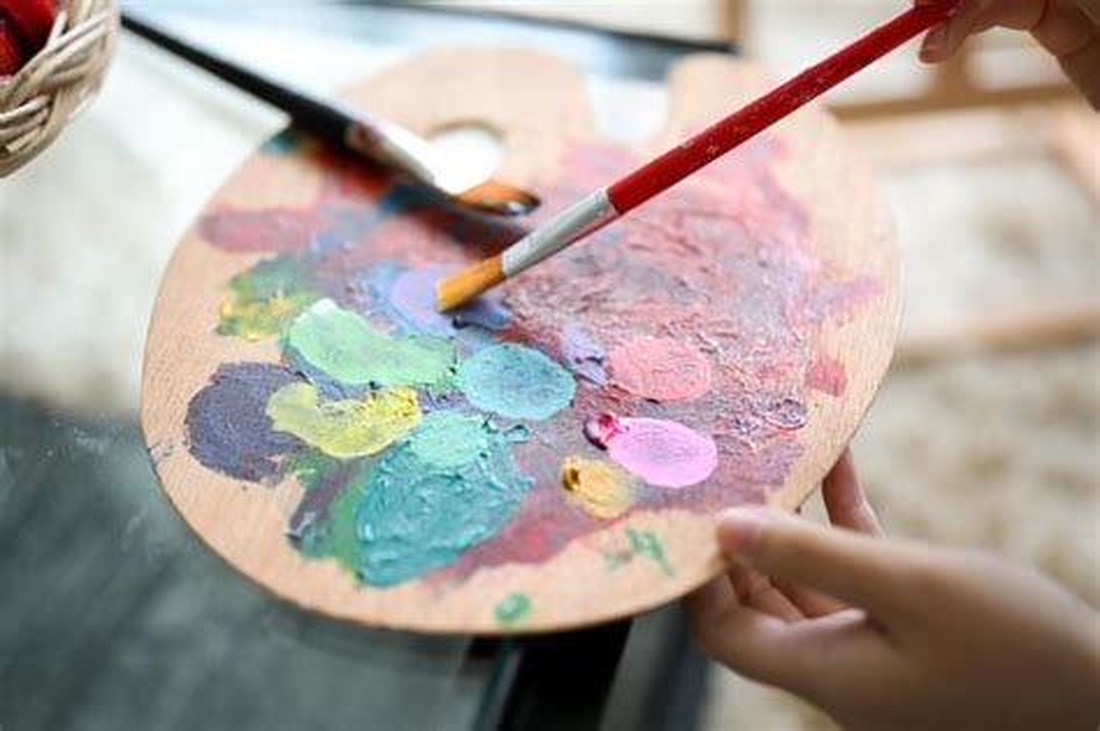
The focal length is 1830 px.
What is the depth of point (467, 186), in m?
0.72
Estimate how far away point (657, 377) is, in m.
0.64
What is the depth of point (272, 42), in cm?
86.8
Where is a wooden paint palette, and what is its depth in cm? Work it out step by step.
Position in the image: (525, 377)
Edge pixels: (149, 439), (894, 272)
Size in pixels = sqrt((894 - 149)**2 + (439 - 272)**2) = 763 px
Physical size ~ 27.0 cm
Depth = focal length * physical size / size in pixels = 1830 * 27.0 / 763 = 64.8 cm
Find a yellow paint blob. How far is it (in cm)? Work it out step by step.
Position in the image: (344, 418)
Edge pixels: (268, 414), (418, 421)
Size in pixels = sqrt((418 - 268)**2 + (421 - 414)**2) = 150 px
Physical size ~ 5.2 cm
Depth = focal length * physical size / size in pixels = 1830 * 5.2 / 150 = 63.4 cm
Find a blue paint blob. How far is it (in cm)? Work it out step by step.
Position in the image: (435, 497)
Edge pixels: (360, 567), (502, 435)
Size in pixels = sqrt((502 - 360)**2 + (567 - 435)**2) = 194 px
Physical size ~ 6.4 cm
Depth = focal length * physical size / size in pixels = 1830 * 6.4 / 194 = 60.4 cm
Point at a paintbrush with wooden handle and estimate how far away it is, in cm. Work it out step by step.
Position in the image: (346, 126)
Edge pixels: (124, 19), (527, 210)
Size in pixels = sqrt((527 - 124)**2 + (210 - 19)**2) = 446 px
Physical size ~ 18.1 cm
Depth = focal length * physical size / size in pixels = 1830 * 18.1 / 446 = 74.3 cm
